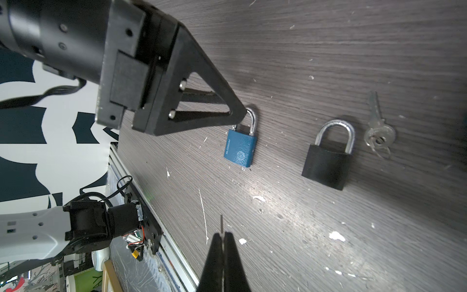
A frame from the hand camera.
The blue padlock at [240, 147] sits 0.19 m from the camera.
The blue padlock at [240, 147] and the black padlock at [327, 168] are 0.09 m apart.
